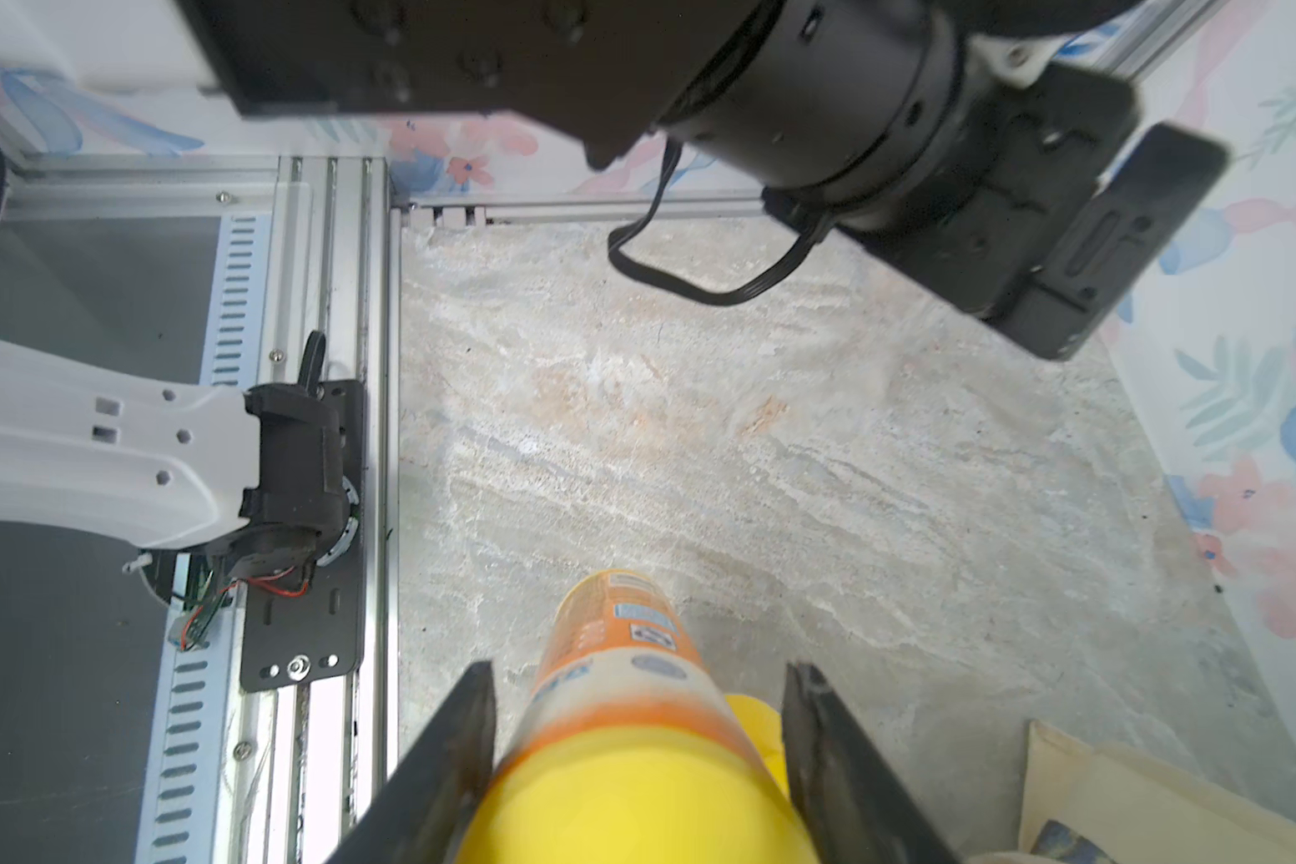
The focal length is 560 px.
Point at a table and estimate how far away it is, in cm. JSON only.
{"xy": [843, 482], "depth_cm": 49.1}
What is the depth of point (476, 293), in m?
0.497
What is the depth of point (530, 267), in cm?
51.7
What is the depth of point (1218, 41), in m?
0.505
